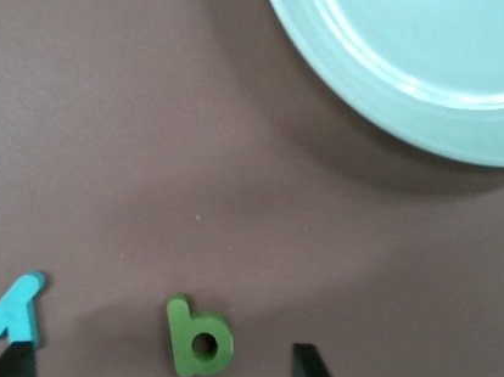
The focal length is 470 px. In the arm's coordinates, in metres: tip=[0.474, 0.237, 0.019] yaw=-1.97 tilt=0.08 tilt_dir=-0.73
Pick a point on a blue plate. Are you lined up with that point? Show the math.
Blue plate: at (435, 5)
Where the gripper would land: (169, 335)
Gap right in the image ≈ 0.103 m
Gap up in the image ≈ 0.128 m
Image right, in the arm's axes = (cos(yaw), sin(yaw)) = (cos(-1.97), sin(-1.97)) = (-0.389, -0.921)
Image up, in the arm's axes = (-sin(yaw), cos(yaw)) = (0.921, -0.389)
Move = gap right · image right + gap up · image up = 0.103 · (-0.389, -0.921) + 0.128 · (0.921, -0.389) = (0.078, -0.145) m
New position = tip + move = (0.474, 0.237) + (0.078, -0.145) = (0.552, 0.092) m
Distance to move = √(0.078² + (-0.145)²) = 0.165 m
Lined up (within 0.02 m)? 0.165 ≥ 0.02, so no
